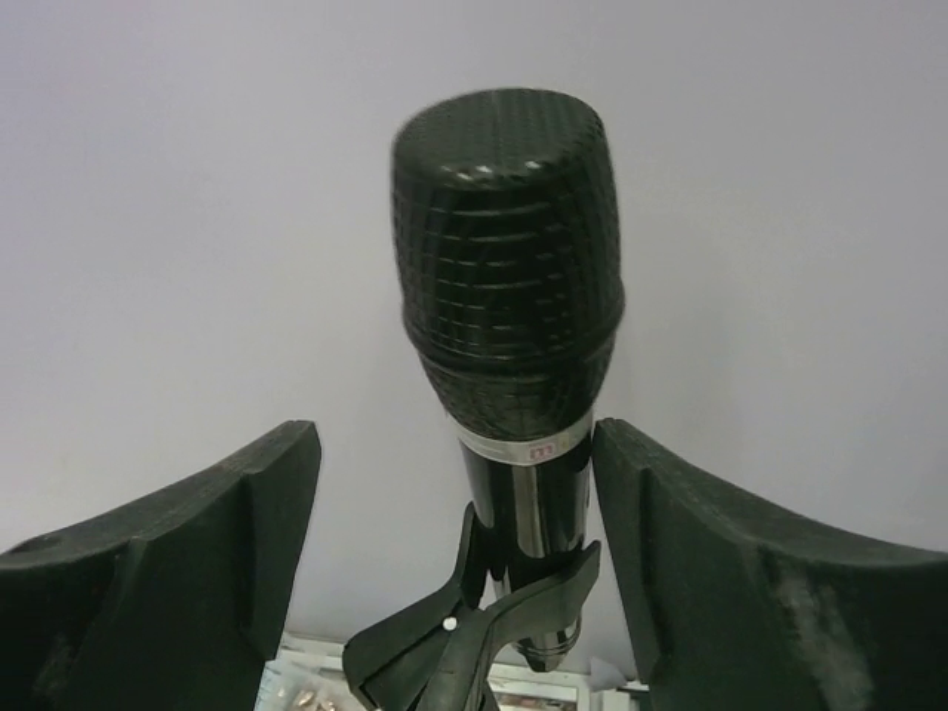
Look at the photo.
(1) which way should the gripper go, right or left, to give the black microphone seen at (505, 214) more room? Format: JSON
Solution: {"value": "left"}
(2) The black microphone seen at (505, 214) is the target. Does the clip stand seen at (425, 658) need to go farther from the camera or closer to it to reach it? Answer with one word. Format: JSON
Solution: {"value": "closer"}
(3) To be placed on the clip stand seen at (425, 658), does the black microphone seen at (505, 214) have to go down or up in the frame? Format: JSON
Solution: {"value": "down"}
